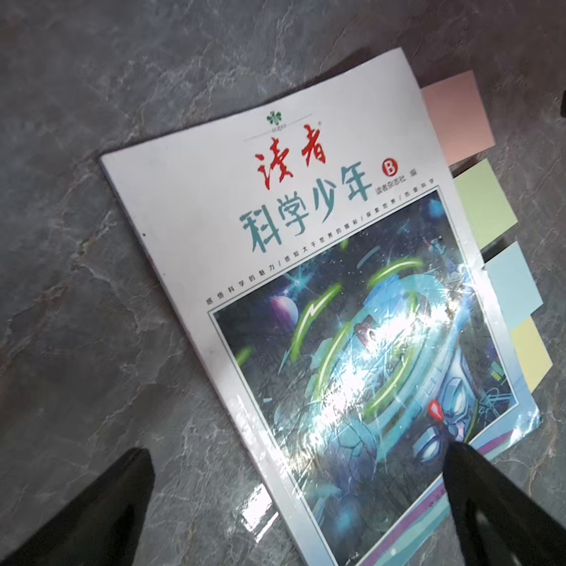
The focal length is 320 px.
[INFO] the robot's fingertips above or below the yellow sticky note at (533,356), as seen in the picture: Below
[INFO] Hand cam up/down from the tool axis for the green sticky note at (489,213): Up
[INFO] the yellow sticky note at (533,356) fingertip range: 10 inches
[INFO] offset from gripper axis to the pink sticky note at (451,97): 4 inches to the right / 4 inches up
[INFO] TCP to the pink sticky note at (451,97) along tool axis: 8 inches
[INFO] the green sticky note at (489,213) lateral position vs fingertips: 6 inches to the right
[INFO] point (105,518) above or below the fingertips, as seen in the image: Below
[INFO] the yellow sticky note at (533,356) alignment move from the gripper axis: 7 inches to the right / 3 inches down
